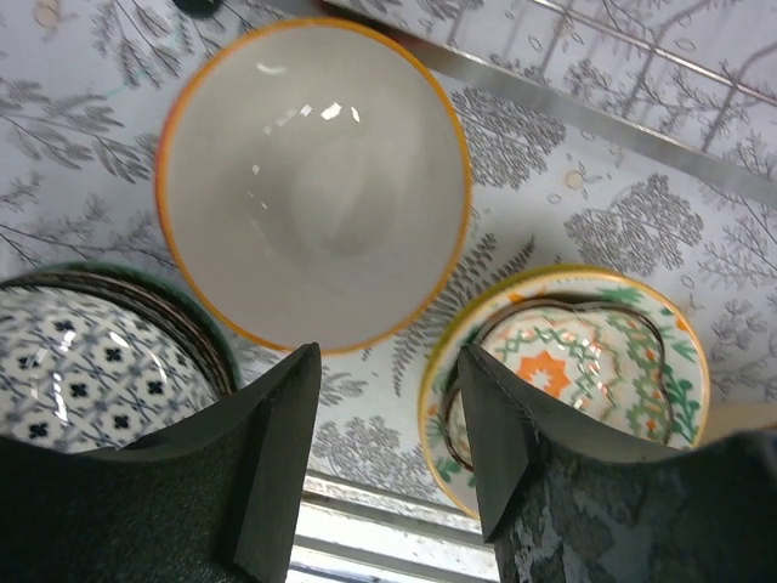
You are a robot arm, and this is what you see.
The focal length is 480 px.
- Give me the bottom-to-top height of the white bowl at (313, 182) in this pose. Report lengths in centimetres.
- about 6.6 centimeters
